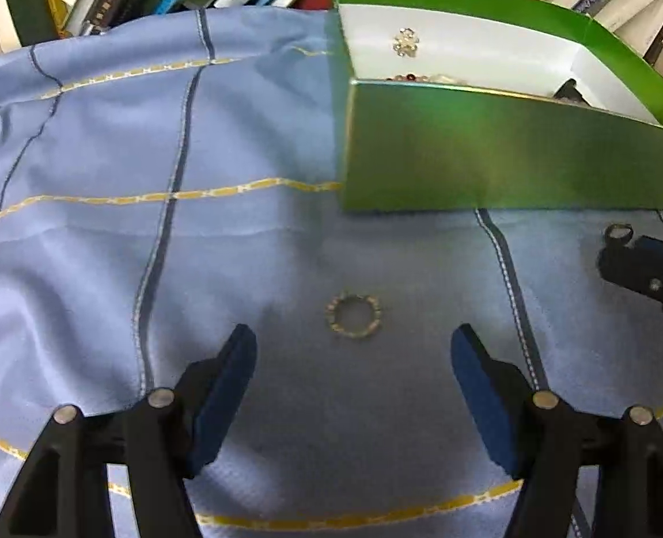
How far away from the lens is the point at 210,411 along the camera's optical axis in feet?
0.257

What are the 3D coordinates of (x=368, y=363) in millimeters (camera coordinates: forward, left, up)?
(135, -14, -37)

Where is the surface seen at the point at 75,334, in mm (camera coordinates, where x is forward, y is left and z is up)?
(129, 117, -33)

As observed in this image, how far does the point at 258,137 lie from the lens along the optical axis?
19.6 centimetres

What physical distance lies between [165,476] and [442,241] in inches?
5.82

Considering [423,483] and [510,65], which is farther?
[510,65]

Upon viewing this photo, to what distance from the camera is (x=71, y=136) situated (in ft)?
0.671

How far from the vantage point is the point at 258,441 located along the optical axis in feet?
0.383

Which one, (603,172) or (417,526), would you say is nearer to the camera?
(417,526)

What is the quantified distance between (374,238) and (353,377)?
65mm

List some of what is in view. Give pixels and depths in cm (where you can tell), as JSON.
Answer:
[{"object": "blue checked cloth", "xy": [93, 216], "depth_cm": 16.6}, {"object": "small beaded ring", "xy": [353, 313]}]

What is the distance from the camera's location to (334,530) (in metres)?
0.102

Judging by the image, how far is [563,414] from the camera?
2.60 inches

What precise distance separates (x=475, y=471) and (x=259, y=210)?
0.152m

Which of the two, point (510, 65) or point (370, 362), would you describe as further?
point (510, 65)

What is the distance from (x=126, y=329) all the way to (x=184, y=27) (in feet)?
0.778

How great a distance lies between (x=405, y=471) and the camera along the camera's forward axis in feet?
0.375

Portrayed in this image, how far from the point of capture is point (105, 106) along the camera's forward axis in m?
0.219
